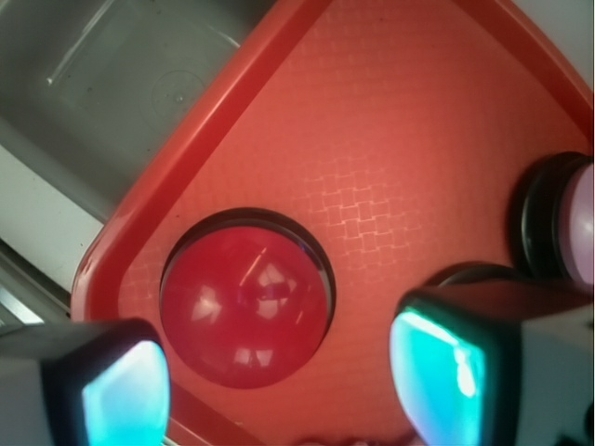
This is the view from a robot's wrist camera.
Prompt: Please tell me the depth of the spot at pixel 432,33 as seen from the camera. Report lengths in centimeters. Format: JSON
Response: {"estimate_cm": 16.5}

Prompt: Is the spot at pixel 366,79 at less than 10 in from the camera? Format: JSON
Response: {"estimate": true}

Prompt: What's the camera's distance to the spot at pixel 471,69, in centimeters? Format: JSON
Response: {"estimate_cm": 16.6}

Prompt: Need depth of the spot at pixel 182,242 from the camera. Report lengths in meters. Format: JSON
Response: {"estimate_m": 0.141}

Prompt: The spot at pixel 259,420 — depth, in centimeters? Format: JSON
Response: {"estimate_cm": 16.3}

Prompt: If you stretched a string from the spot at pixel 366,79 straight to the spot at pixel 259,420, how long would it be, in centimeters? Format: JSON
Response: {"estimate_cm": 19.5}

